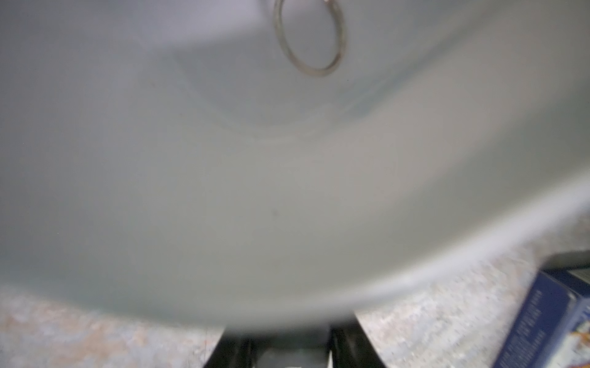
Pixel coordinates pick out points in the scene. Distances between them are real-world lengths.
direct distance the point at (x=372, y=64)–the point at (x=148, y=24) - 74 millimetres.
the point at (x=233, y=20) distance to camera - 66 millimetres.
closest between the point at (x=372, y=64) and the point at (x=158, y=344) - The point at (x=372, y=64).
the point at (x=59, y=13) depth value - 63 millimetres.
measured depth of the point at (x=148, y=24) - 65 millimetres.
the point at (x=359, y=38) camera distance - 70 millimetres.
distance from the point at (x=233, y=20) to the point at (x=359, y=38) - 42 millimetres.
